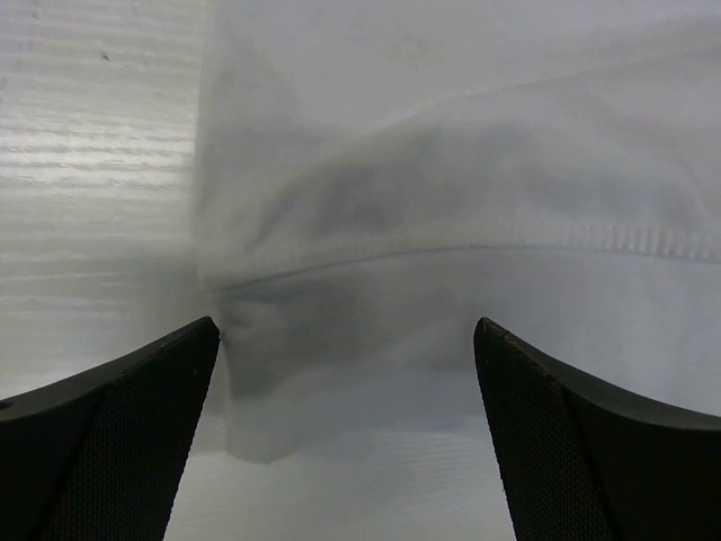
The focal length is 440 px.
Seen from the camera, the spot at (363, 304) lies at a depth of 18 centimeters.
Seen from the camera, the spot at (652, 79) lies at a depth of 20 centimeters.
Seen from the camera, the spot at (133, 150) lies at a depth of 15 centimeters.
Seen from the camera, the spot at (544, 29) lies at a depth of 18 centimeters.
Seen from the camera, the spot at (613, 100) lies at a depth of 19 centimeters.
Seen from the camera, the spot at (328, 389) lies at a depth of 18 centimeters.
